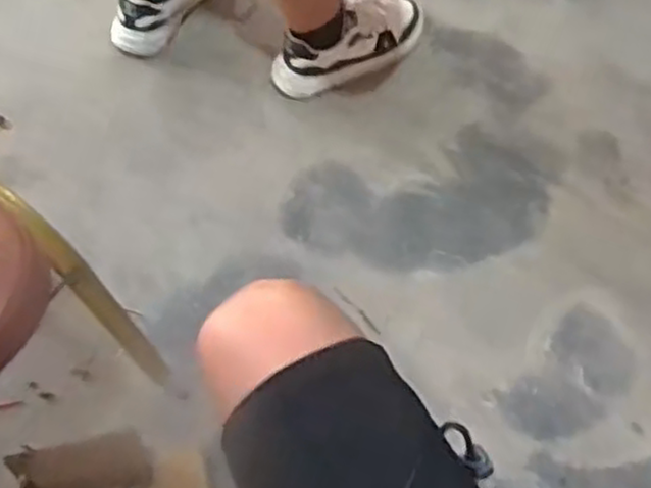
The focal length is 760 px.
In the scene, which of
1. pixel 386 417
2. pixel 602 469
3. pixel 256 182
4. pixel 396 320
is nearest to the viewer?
pixel 386 417

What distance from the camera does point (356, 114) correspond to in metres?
1.224

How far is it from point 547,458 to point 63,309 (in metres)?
0.656

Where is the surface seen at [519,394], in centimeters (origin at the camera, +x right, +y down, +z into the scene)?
(26.0, 19.8, 103.3)

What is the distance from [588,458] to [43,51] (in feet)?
3.253

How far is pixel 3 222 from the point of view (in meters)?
0.638

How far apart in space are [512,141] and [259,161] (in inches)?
15.94

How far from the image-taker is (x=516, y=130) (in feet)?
3.924

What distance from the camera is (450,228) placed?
1.096 meters

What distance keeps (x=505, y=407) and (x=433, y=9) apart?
675 millimetres

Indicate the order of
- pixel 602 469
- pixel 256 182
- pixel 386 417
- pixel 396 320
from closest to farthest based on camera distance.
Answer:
pixel 386 417
pixel 602 469
pixel 396 320
pixel 256 182

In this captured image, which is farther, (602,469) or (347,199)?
(347,199)

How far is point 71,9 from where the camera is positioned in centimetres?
122.4

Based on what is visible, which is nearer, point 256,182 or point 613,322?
point 613,322

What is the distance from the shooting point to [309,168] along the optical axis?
1195mm

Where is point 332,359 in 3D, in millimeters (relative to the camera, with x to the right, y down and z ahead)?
(6, 87, 590)

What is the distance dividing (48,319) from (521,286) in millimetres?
642

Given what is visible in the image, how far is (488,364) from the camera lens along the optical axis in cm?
104.8

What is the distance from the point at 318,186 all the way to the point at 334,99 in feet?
0.537

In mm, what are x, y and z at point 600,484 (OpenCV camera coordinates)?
(339, 293, 964)

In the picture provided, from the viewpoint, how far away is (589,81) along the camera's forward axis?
1183 millimetres

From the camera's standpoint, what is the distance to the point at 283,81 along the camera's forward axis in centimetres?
120.2

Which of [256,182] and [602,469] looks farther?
[256,182]
